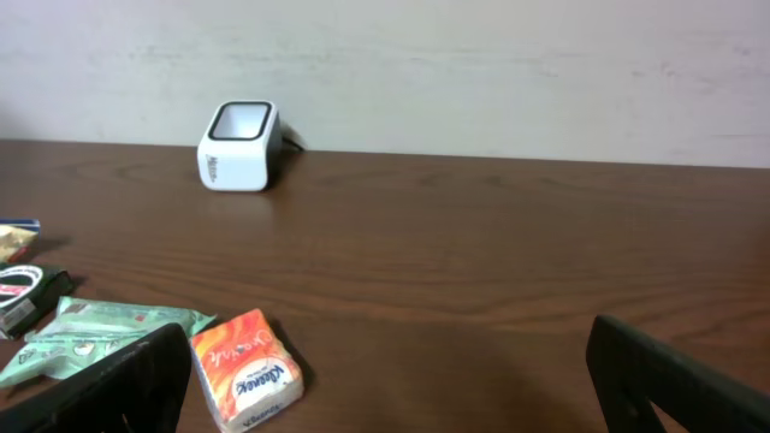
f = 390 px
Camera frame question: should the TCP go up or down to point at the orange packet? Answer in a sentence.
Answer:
For the jaws to point directly at the orange packet, the camera frame direction is down.
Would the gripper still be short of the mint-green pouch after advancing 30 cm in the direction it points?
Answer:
no
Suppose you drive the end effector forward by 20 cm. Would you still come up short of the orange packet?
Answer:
no
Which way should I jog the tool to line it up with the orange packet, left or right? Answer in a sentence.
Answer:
Relative to my fingers, the orange packet is on my left.
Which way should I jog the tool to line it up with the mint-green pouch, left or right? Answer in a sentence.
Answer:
The lateral correction needed for the mint-green pouch is to the left.
